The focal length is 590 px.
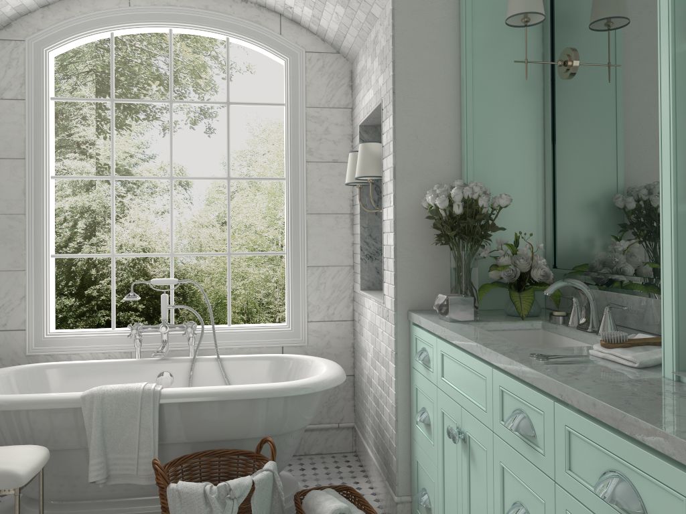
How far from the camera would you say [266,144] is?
917cm

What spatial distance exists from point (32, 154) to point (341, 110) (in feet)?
6.78

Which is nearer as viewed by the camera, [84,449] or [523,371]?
[523,371]

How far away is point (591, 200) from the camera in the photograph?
8.71 feet

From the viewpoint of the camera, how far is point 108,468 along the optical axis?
2821 millimetres

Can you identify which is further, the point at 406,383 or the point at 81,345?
the point at 81,345

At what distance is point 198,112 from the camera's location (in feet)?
29.6

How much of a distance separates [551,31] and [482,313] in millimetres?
1459

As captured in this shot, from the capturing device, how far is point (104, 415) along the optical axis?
112 inches

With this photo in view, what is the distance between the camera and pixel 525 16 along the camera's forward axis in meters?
2.80

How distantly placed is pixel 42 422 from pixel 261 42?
8.86 ft

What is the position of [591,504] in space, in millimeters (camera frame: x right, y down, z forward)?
(580, 637, 1386)

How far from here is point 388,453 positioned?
3139 mm

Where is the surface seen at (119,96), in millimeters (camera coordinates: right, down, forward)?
(-3331, -2030, 8850)

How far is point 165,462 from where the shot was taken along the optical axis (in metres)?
3.05

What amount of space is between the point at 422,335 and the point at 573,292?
74 centimetres

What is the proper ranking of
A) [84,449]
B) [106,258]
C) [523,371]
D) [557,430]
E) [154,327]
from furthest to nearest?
[106,258] → [154,327] → [84,449] → [523,371] → [557,430]

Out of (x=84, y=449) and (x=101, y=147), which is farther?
(x=101, y=147)

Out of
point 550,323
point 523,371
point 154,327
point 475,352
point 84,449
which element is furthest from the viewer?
point 154,327

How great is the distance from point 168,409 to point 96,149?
6.78 m

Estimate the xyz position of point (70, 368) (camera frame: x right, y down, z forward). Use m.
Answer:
(-1.66, 0.83, 3.62)

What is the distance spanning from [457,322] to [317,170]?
1.90 m

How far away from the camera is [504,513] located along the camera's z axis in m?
1.88
